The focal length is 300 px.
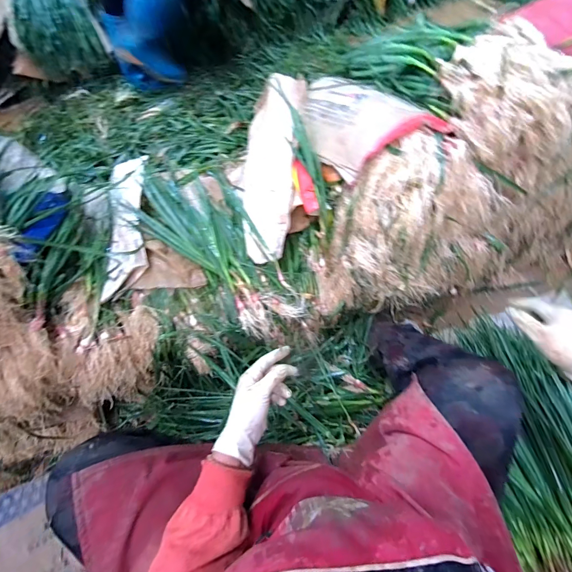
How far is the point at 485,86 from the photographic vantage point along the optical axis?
1.845 feet

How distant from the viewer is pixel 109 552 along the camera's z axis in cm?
35.4

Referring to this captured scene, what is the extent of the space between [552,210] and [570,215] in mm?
108

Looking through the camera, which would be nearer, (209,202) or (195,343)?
(195,343)

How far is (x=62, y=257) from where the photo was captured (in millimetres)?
612

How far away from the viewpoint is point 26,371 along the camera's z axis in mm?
523

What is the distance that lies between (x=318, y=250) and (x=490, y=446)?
0.504 metres

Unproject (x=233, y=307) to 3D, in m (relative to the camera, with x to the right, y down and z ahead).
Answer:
(-0.117, 0.047, 0.676)

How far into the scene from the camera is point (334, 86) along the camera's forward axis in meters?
0.797

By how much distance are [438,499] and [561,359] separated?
0.252 m

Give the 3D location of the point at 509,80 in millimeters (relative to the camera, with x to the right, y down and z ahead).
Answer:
(398, -366, 537)

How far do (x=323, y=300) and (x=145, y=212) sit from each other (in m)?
0.476

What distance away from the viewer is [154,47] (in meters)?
1.193

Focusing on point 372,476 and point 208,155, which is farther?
point 208,155

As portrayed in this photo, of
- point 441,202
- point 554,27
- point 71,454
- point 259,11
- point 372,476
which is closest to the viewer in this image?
point 71,454

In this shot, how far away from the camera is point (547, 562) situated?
617 millimetres

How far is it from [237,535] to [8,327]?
46.7cm

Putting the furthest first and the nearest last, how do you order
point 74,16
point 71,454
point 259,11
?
point 259,11 → point 74,16 → point 71,454

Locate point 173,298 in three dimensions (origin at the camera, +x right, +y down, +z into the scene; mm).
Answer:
(-248, 27, 667)

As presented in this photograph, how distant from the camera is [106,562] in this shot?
1.147ft

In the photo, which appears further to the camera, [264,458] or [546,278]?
[546,278]

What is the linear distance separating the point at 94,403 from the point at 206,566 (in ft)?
1.498

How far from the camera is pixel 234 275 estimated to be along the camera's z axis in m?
0.686
